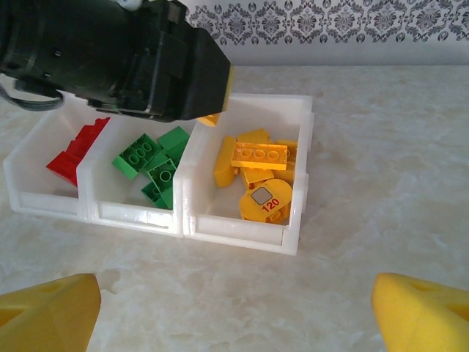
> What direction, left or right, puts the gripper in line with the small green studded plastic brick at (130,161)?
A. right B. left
B. left
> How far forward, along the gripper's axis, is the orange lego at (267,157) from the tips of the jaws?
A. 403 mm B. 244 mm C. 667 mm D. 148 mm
B. 244 mm
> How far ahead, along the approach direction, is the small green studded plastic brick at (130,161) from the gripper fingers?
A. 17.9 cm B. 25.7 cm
B. 25.7 cm
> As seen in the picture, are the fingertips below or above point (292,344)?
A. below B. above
B. above
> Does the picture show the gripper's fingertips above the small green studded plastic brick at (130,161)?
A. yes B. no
B. no
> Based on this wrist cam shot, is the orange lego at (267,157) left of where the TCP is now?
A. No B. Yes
A. No
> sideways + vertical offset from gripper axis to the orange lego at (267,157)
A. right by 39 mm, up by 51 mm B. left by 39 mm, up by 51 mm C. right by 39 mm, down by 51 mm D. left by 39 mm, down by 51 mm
C. right by 39 mm, down by 51 mm
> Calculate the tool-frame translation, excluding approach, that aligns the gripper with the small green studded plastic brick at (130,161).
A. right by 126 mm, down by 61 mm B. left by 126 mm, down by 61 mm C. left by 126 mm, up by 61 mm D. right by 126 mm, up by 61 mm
B. left by 126 mm, down by 61 mm
